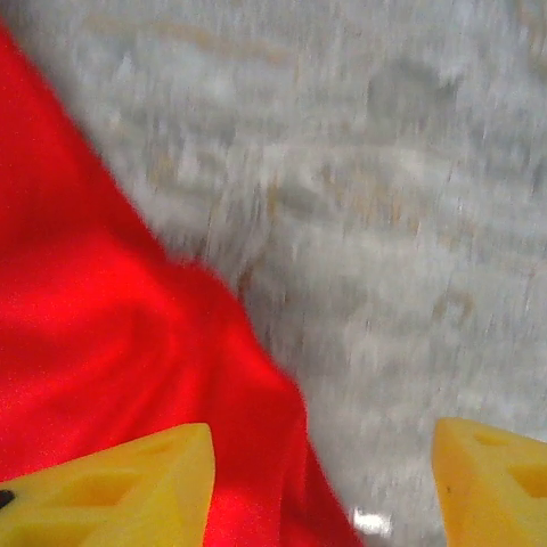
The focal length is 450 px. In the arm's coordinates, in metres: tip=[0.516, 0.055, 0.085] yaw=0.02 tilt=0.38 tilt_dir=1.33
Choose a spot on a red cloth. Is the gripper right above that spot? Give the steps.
Red cloth: pixel (95, 344)
Spot straight below the gripper: (303, 362)
Error right in the image ≈ -0.069 m
Error up in the image ≈ 0.009 m
Image right, in the arm's axes = (cos(yaw), sin(yaw)) = (cos(0.02), sin(0.02)) = (1.000, 0.020)
Image up, in the arm's axes = (-sin(yaw), cos(yaw)) = (-0.020, 1.000)
Move = error right × image right + error up × image up = -0.069 × (1.000, 0.020) + 0.009 × (-0.020, 1.000) = (-0.069, 0.008) m
Target = tip + move = (0.516, 0.055) + (-0.069, 0.008) = (0.447, 0.063) m
Length of the move = √((-0.069)² + 0.008²) = 0.069 m
Lined up (within 0.02 m)? 0.069 ≥ 0.02, so no
